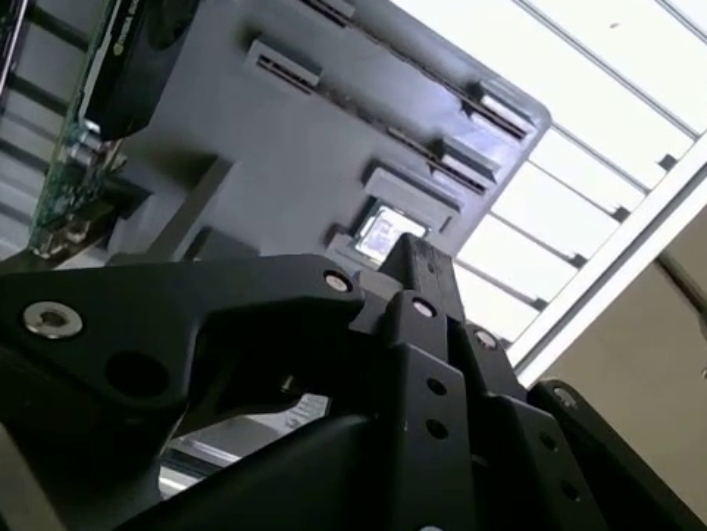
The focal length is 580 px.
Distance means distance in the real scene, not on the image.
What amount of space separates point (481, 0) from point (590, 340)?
1.238 meters

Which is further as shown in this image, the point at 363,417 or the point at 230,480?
the point at 363,417

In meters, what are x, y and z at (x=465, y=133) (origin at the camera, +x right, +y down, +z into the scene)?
(0.062, -0.073, 0.322)

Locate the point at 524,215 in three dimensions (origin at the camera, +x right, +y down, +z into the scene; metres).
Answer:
(0.105, -0.031, 0.353)

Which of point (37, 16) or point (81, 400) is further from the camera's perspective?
point (37, 16)

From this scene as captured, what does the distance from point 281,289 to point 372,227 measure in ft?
0.794

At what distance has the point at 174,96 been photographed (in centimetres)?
32.0

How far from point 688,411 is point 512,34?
153.3cm

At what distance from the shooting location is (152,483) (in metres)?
0.069

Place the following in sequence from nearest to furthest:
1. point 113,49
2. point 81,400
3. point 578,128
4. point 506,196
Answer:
point 81,400
point 113,49
point 578,128
point 506,196

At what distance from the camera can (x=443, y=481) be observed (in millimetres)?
71

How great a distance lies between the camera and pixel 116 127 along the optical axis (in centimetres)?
26.8

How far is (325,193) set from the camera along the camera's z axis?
344 mm

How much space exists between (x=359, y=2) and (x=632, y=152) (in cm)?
17.7

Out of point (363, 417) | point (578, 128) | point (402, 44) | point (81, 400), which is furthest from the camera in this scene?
point (578, 128)

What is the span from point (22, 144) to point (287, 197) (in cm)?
15.3

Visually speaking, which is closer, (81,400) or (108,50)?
(81,400)

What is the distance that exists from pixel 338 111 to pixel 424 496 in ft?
0.907

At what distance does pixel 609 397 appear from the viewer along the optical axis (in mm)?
1471

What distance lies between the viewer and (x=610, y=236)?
359mm

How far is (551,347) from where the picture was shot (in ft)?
1.308

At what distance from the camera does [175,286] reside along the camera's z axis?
0.289ft

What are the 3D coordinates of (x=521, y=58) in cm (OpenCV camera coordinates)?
(9.0, -11.1, 30.8)
